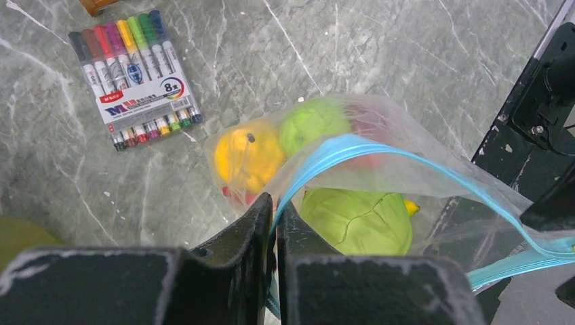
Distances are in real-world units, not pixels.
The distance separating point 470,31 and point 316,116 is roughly 31.4 centimetres.
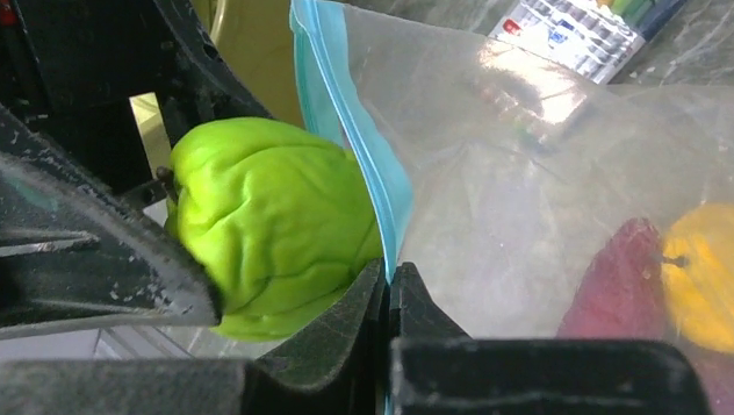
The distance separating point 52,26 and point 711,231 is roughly 31.2 centimetres.
